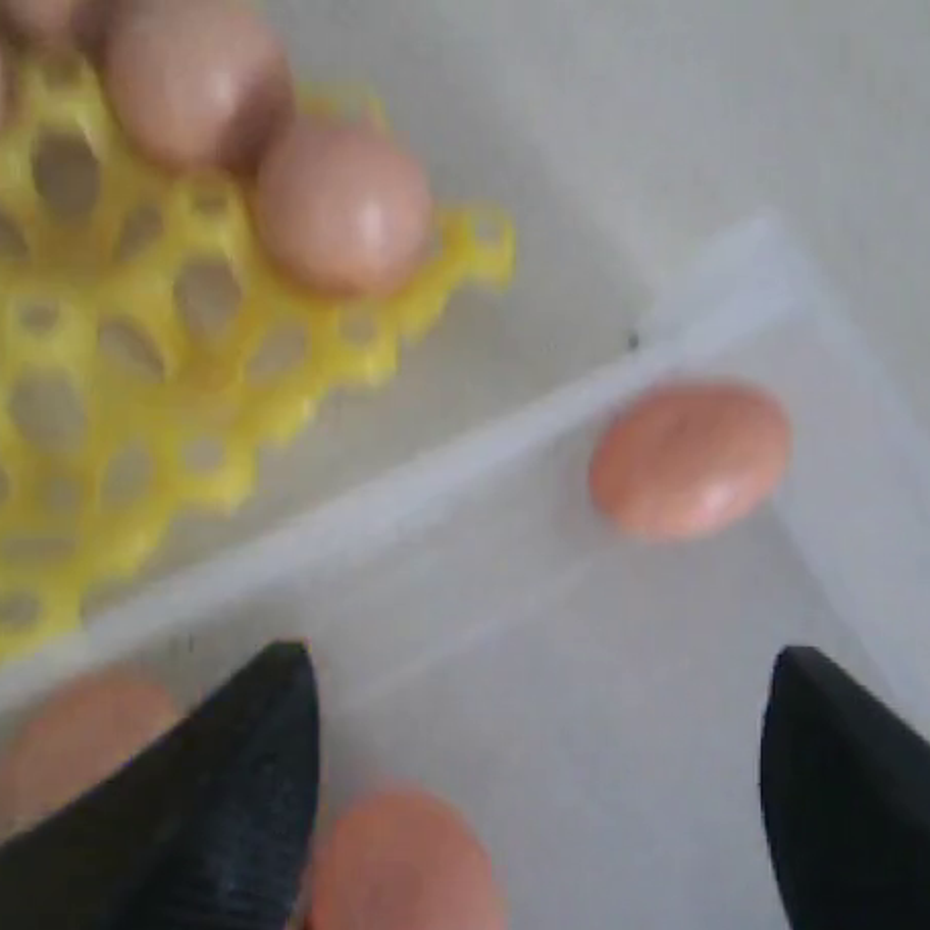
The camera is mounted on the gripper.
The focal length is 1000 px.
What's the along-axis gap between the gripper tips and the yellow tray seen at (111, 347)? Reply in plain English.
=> Counting only the direction the gripper points, the yellow tray seen at (111, 347) is ahead of the jaw tips by 0.135 metres.
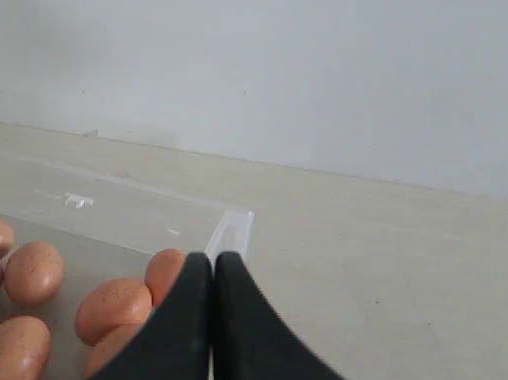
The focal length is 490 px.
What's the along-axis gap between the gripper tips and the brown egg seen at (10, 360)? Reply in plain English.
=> Counting only the direction the gripper points, the brown egg seen at (10, 360) is ahead of the jaw tips by 0.140 metres.
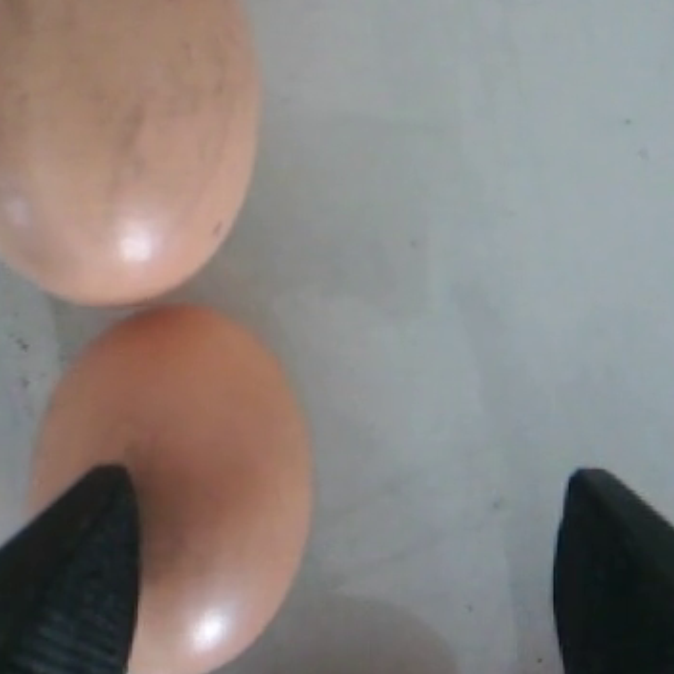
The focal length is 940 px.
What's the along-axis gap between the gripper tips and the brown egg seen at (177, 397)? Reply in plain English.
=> Counting only the direction the gripper points, the brown egg seen at (177, 397) is ahead of the jaw tips by 0.018 metres.
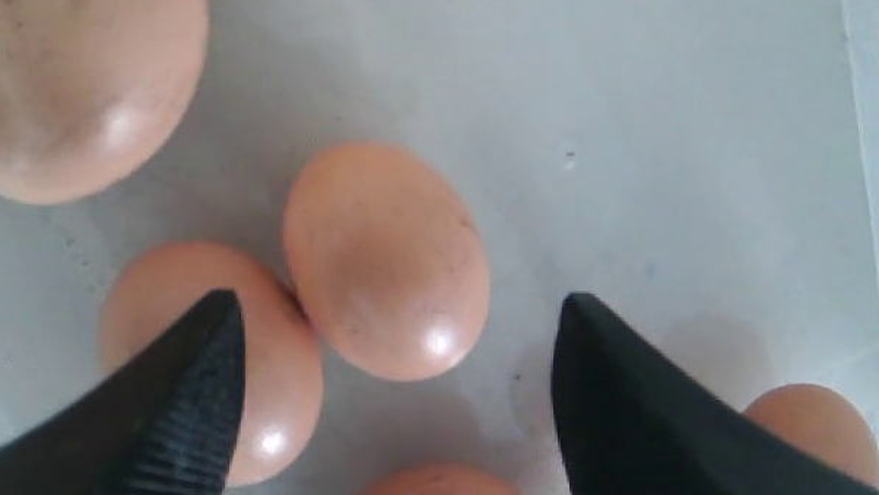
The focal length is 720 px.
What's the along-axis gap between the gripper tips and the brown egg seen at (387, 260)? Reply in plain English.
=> Counting only the direction the gripper points, the brown egg seen at (387, 260) is ahead of the jaw tips by 0.021 metres.
